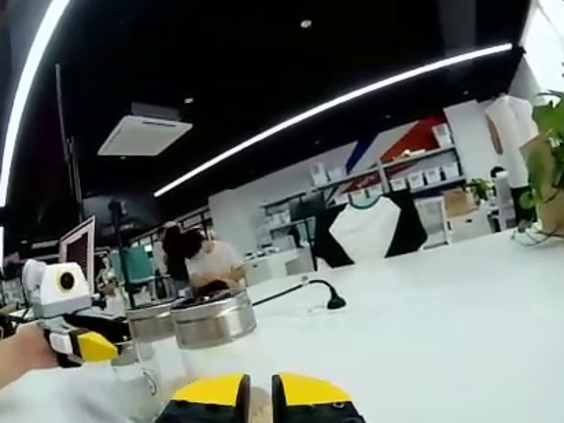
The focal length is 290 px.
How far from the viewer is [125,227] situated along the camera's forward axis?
1965 mm

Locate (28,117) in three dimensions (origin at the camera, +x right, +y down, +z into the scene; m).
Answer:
(-2.680, -1.130, 2.100)

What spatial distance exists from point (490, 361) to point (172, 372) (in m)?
0.274

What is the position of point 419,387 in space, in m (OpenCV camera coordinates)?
(0.121, 0.145, 0.192)

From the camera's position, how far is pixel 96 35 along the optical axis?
1.735 metres

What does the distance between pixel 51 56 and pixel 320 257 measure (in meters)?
2.712

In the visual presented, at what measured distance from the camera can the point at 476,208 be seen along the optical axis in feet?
7.927

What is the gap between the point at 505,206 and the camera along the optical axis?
2097 millimetres

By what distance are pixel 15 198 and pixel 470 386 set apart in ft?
16.541

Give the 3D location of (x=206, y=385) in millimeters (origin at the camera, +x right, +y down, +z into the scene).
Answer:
(-25, 59, 84)

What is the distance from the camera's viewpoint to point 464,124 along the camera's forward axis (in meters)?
4.213

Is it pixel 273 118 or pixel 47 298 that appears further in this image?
pixel 273 118

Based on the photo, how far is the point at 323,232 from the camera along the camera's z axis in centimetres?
127.7

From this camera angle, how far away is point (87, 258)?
0.746 m

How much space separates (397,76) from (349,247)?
3.099 meters

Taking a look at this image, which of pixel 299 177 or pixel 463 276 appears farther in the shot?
pixel 299 177

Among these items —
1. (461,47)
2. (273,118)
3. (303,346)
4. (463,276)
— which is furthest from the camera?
(273,118)

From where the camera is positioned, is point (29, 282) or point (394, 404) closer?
point (394, 404)

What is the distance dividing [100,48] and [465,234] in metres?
3.702

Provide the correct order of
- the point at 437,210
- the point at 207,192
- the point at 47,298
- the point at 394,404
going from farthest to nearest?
the point at 207,192 → the point at 437,210 → the point at 47,298 → the point at 394,404

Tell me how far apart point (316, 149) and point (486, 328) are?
210.20 inches

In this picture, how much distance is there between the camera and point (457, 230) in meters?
2.354

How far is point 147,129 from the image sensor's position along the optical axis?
3101mm
